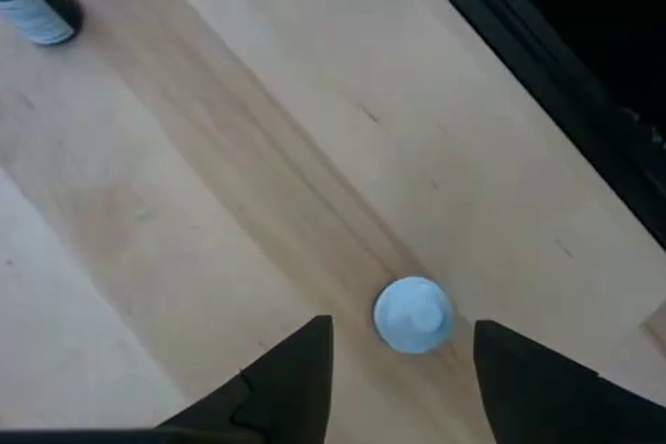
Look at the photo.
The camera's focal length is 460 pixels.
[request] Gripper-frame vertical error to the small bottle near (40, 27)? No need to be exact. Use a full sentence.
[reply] The gripper's vertical error to the small bottle near (40, 27), expressed in its own frame, is 3 inches up.
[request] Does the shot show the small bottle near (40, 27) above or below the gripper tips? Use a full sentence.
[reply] In the shot, the small bottle near (40, 27) is above the gripper tips.
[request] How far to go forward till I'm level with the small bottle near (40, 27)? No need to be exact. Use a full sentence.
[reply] Measured along the approach axis, the fingertips are short of the small bottle near (40, 27) by 2 inches.
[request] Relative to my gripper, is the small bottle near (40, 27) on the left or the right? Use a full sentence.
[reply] Aligning the TCP with the small bottle near (40, 27) requires a shift to the left.
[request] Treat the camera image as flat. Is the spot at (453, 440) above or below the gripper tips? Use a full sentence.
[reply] The spot at (453, 440) appears below the gripper tips in the camera image.
